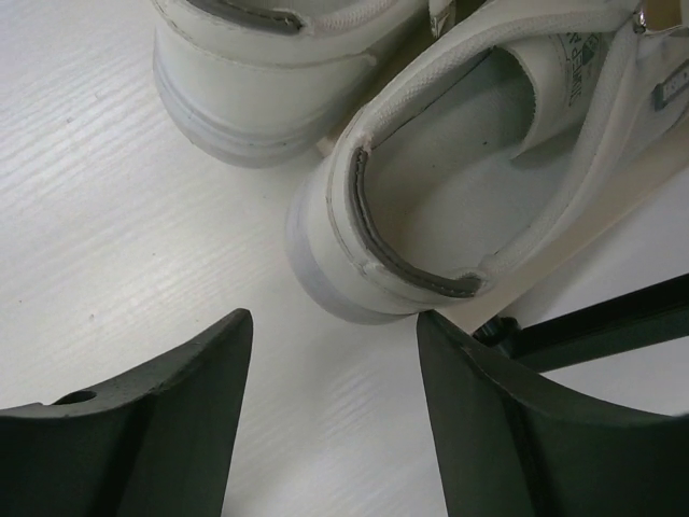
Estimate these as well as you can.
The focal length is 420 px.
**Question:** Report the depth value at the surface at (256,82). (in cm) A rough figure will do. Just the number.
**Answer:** 12

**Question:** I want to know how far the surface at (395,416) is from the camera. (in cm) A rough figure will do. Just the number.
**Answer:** 21

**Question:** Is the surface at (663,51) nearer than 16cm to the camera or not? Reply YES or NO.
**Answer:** YES

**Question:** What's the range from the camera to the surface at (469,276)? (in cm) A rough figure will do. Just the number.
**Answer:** 11

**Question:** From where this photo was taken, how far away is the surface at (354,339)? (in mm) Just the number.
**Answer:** 209

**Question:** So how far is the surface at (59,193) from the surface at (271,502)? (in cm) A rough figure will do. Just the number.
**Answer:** 18

